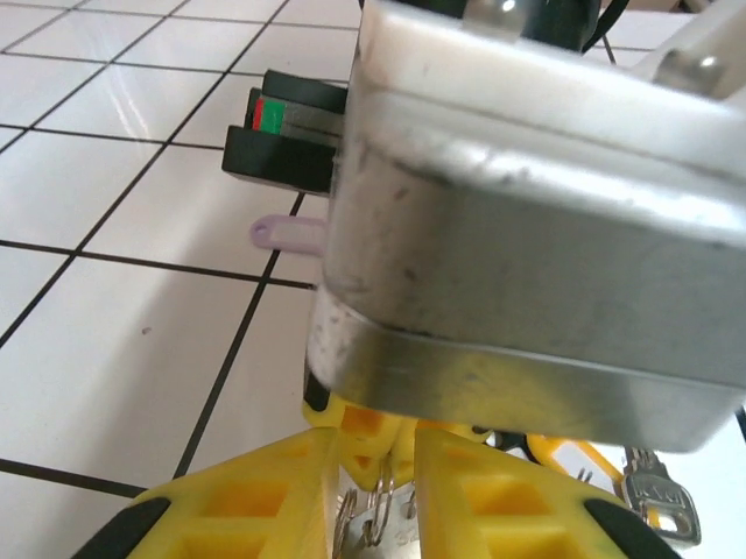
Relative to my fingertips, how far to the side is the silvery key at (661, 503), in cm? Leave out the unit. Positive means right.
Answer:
+9.5
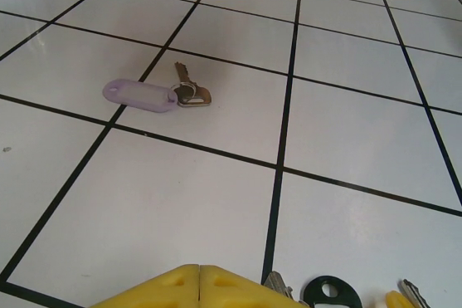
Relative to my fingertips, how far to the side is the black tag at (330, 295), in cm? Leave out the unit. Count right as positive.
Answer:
+5.4
